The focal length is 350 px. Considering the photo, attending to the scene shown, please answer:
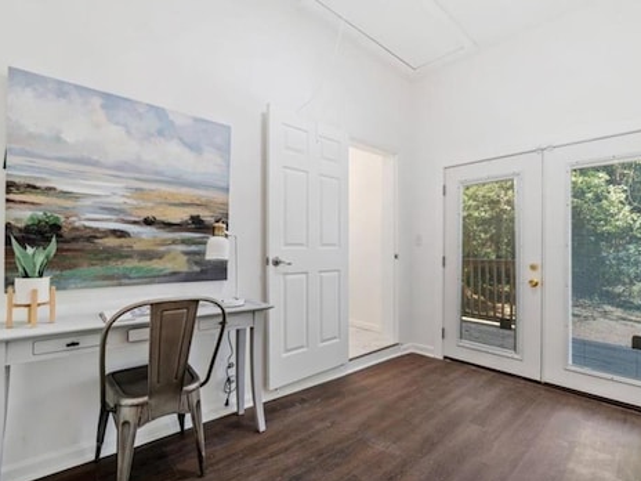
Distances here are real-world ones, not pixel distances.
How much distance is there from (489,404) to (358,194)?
10.1 feet

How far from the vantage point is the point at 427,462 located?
6.16 feet

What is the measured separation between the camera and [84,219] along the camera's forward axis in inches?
78.7

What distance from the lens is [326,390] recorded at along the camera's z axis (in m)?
2.86

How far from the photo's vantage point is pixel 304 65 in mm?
3003

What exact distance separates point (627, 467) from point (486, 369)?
4.79 feet

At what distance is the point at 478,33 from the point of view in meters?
3.11

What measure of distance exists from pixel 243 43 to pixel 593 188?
293 cm

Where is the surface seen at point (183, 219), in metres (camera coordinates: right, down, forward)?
(-0.88, -0.14, 2.32)

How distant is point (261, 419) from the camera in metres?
2.24

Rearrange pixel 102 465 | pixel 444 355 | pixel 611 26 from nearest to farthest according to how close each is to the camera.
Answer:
pixel 102 465
pixel 611 26
pixel 444 355

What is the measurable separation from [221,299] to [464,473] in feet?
5.81

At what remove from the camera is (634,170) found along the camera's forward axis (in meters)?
2.41

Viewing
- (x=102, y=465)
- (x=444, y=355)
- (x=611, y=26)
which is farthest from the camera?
(x=444, y=355)

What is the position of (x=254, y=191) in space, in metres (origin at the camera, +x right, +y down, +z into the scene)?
(-0.48, -0.37, 2.68)

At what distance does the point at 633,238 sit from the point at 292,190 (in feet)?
8.53

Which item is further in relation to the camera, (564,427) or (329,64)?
(329,64)

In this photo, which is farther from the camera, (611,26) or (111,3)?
(611,26)

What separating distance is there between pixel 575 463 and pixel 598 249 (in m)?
1.58

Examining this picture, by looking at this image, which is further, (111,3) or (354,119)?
(354,119)

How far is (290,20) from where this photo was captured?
2.91 meters

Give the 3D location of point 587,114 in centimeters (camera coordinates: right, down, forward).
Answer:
(217, -102, 265)

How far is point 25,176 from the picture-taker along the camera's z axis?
72.6 inches
